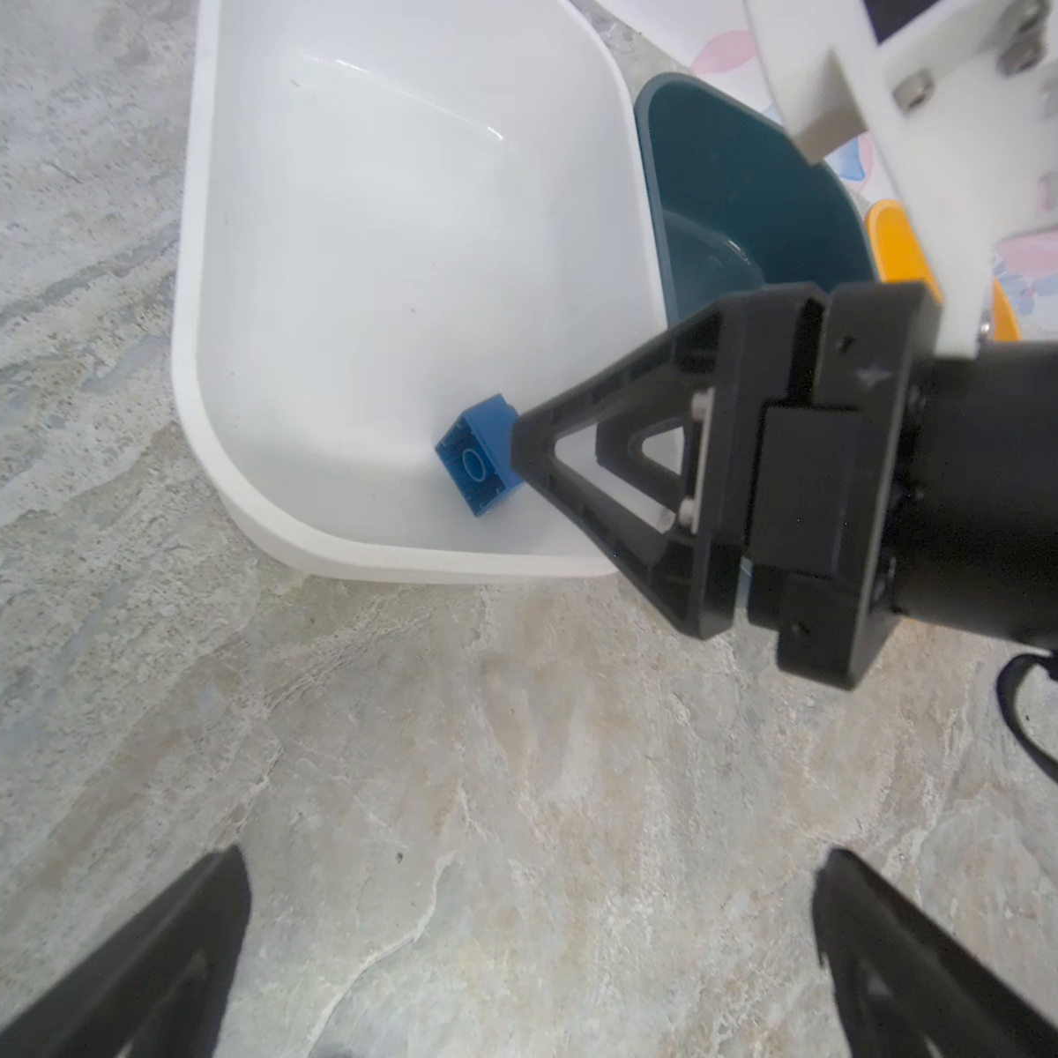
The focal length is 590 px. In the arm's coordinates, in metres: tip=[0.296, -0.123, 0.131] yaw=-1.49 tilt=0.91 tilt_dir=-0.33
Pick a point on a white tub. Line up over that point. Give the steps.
White tub: pixel (416, 244)
Where the gripper would land: (353, 828)
Error right in the image ≈ 0.004 m
Error up in the image ≈ 0.220 m
Image right, in the arm's axes = (cos(yaw), sin(yaw)) = (cos(-1.49), sin(-1.49)) = (0.081, -0.997)
Image up, in the arm's axes = (-sin(yaw), cos(yaw)) = (0.997, 0.081)
Move = error right · image right + error up · image up = 0.004 · (0.081, -0.997) + 0.220 · (0.997, 0.081) = (0.220, 0.014) m
New position = tip + move = (0.296, -0.123) + (0.220, 0.014) = (0.516, -0.109) m
Length of the move = √(0.220² + 0.014²) = 0.220 m
Lined up already (within 0.02 m)? 0.220 ≥ 0.02, so no
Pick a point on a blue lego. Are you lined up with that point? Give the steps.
Blue lego: pixel (475, 443)
Where the gripper would land: (353, 828)
Error right in the image ≈ 0.026 m
Error up in the image ≈ 0.122 m
Image right, in the arm's axes = (cos(yaw), sin(yaw)) = (cos(-1.49), sin(-1.49)) = (0.081, -0.997)
Image up, in the arm's axes = (-sin(yaw), cos(yaw)) = (0.997, 0.081)
Move = error right · image right + error up · image up = 0.026 · (0.081, -0.997) + 0.122 · (0.997, 0.081) = (0.124, -0.016) m
New position = tip + move = (0.296, -0.123) + (0.124, -0.016) = (0.420, -0.139) m
Length of the move = √(0.124² + (-0.016)²) = 0.125 m
Lined up (within 0.02 m)? 0.125 ≥ 0.02, so no
